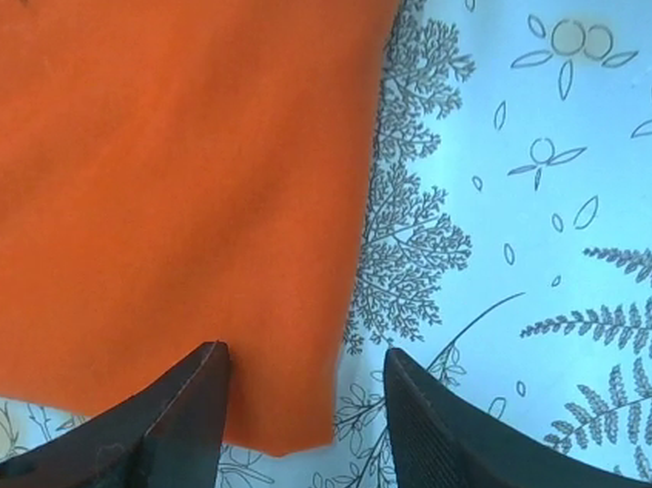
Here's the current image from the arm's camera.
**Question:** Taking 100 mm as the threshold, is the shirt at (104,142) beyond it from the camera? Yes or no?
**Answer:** Yes

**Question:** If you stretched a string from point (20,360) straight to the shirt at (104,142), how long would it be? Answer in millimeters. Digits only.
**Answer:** 64

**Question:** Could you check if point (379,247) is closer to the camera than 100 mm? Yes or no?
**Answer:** No

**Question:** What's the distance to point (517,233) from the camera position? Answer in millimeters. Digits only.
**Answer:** 168

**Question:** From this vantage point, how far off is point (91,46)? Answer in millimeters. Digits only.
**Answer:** 162

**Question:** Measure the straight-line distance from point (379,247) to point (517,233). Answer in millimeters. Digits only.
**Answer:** 38

